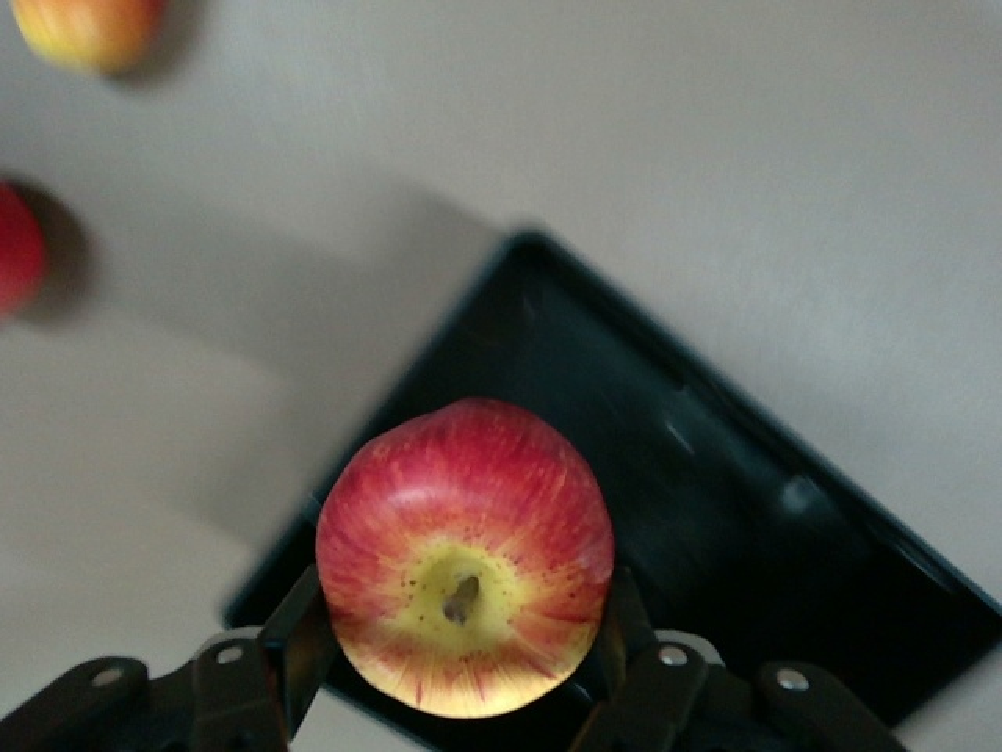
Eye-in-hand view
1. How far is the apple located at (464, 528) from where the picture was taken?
12.9 centimetres
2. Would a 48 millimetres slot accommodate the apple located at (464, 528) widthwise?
no
